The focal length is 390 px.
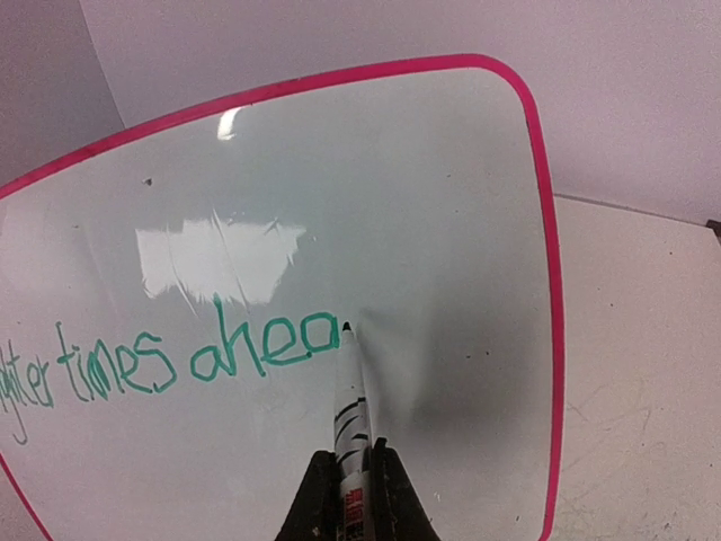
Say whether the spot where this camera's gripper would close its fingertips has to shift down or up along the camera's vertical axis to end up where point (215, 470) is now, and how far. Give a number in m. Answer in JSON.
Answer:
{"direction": "down", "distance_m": 0.044}

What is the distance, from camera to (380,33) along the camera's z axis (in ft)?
1.451

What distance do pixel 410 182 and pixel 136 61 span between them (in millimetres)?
739

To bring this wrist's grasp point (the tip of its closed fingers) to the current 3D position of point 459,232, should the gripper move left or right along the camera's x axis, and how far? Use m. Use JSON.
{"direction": "right", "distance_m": 0.038}

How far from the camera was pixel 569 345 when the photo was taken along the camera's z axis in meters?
0.318

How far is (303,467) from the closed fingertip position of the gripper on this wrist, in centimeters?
8.2

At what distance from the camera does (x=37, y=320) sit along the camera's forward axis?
0.149m

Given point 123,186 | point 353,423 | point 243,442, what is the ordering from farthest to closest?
point 243,442 > point 123,186 > point 353,423

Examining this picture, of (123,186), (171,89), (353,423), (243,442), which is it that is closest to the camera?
(353,423)

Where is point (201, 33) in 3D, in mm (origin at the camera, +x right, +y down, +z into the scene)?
(-248, -392, 518)

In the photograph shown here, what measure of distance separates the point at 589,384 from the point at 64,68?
0.977 m

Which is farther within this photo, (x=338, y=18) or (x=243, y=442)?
(x=338, y=18)

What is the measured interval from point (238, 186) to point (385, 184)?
5.5cm

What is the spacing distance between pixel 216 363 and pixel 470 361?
105mm

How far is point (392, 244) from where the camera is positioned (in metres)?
0.145

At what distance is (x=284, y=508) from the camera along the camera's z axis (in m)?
0.167

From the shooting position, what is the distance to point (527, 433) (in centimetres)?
16.0

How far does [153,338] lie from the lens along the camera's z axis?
0.150 m

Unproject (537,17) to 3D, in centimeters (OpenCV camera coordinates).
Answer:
(21.8, -30.2, 35.4)

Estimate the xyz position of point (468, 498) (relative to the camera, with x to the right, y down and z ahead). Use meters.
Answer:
(0.058, 0.113, 0.167)

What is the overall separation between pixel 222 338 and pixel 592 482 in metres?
0.283

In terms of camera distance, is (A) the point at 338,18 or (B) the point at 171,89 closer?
(A) the point at 338,18

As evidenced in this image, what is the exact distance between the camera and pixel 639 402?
0.865ft

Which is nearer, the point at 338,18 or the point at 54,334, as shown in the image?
the point at 54,334

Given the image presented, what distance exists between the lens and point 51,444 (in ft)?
0.532

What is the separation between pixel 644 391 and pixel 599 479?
9.7 cm

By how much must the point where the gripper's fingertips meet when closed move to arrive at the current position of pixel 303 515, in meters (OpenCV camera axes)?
(-0.012, -0.005, -0.030)
